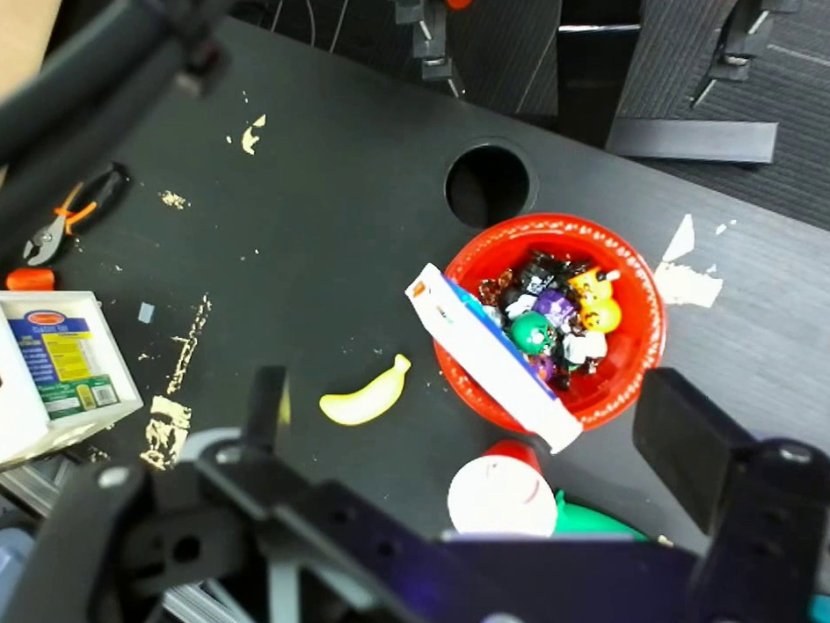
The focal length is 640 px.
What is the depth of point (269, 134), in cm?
63.4
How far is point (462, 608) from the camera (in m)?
0.072
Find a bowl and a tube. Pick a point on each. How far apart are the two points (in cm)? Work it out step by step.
Bowl: pixel (627, 353), depth ≈ 50.5 cm
Tube: pixel (492, 356), depth ≈ 49.9 cm
Gap across the image ≈ 10.7 cm
Depth gap = 50.5 − 49.9 = 0.6 cm
Straight-line distance = √(gap across the image² + depth gap²) = √(10.7² + 0.6²) = 10.7 cm
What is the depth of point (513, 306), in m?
0.518
